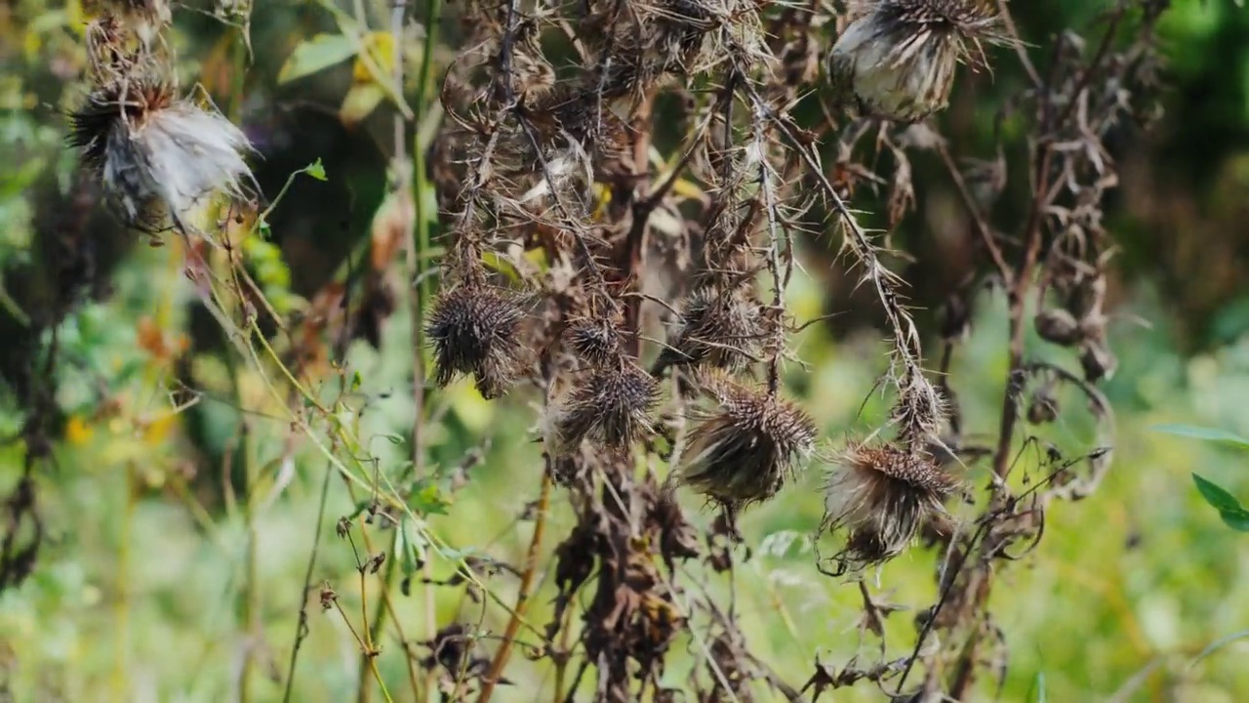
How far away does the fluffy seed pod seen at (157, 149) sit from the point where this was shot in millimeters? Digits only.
426
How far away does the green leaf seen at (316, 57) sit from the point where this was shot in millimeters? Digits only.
563
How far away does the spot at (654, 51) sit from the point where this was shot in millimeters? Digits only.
433
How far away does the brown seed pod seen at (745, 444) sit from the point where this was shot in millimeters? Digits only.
413
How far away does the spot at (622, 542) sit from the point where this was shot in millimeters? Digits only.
507
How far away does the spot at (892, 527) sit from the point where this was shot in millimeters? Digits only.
414
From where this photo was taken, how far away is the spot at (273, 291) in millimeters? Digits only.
597
